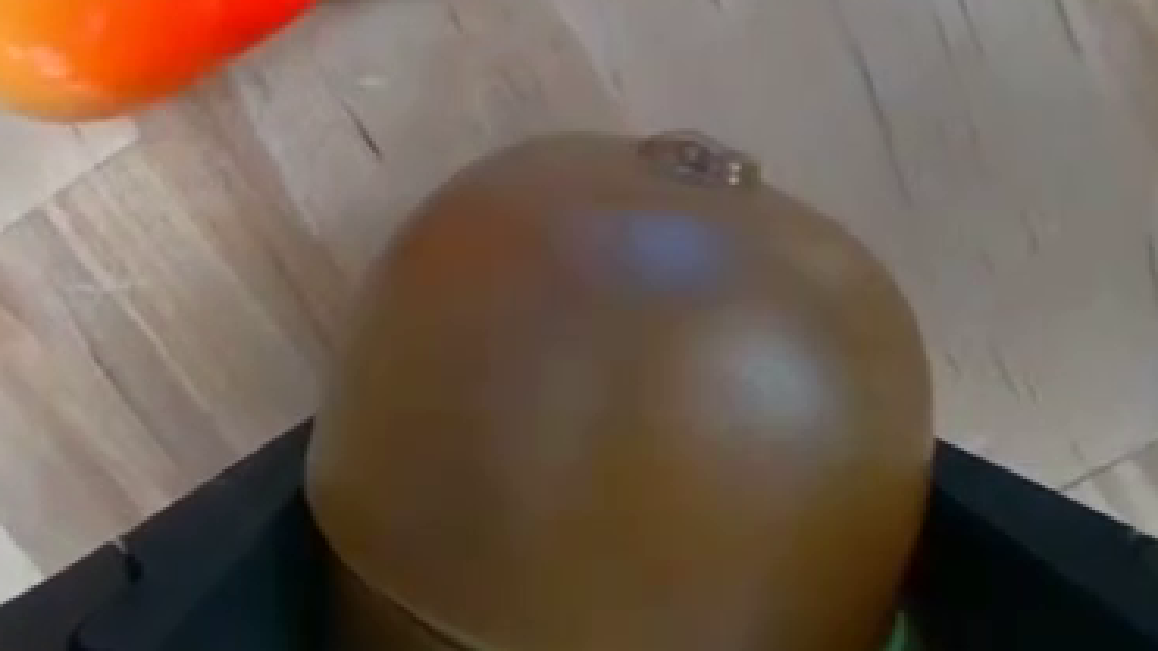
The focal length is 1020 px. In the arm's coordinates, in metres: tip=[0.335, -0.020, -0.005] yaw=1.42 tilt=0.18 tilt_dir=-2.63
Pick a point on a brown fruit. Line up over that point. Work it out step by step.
Brown fruit: pixel (621, 477)
Going straight down, the gripper lands at: (610, 443)
Offset right in the image ≈ 0.001 m
Offset up in the image ≈ 0.013 m (measured in the arm's xy plane; from this camera angle, the point appears below the landing spot)
Image right, in the arm's axes = (cos(yaw), sin(yaw)) = (cos(1.42), sin(1.42)) = (0.150, 0.989)
Image up, in the arm's axes = (-sin(yaw), cos(yaw)) = (-0.989, 0.150)
Move = offset right · image right + offset up · image up = 0.001 · (0.150, 0.989) + 0.013 · (-0.989, 0.150) = (-0.013, 0.003) m
Target = tip + move = (0.335, -0.020) + (-0.013, 0.003) = (0.322, -0.017) m
Length of the move = √((-0.013)² + 0.003²) = 0.013 m
Lined up before moving (within 0.02 m)? 0.013 < 0.02, so yes
